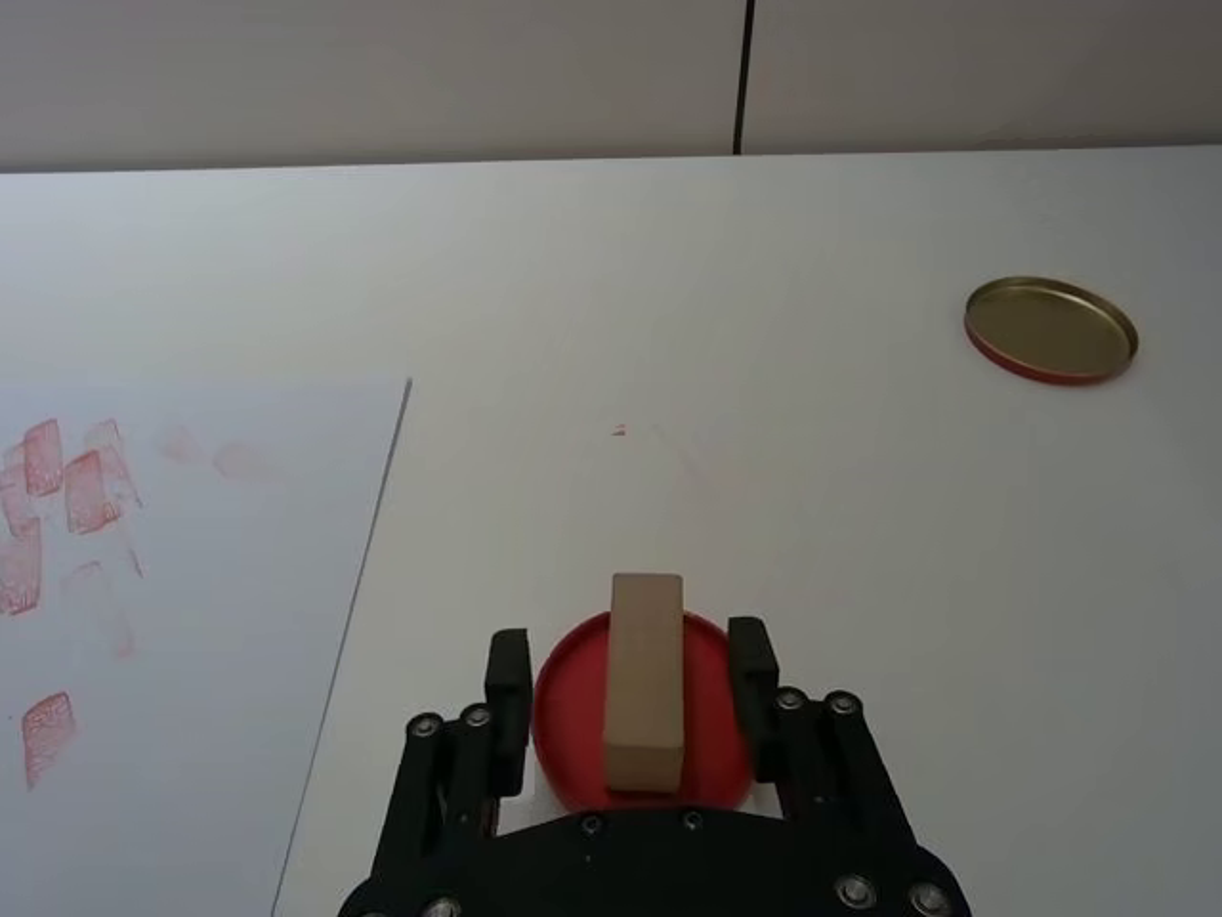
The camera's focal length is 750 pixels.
If I'm looking through this camera, how far away is the gold lid at (1049, 327) in cm?

32.4 cm.

I'm wondering whether the stamp at (646, 677) is less wide than 4.2 cm.

Yes.

How far does the stamp at (646, 677) extend at its longest in cm?

4.9 cm.

